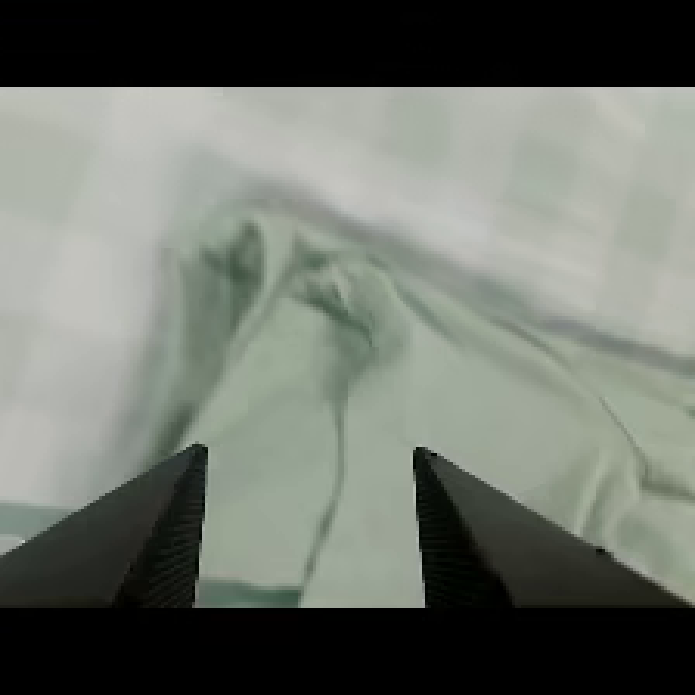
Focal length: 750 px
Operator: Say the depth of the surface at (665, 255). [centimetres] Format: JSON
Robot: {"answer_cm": 42.8}
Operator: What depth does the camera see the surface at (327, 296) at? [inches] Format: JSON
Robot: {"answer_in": 13.8}
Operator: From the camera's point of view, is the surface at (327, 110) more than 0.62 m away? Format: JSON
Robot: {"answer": false}
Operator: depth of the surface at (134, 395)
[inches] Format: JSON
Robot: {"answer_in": 12.7}
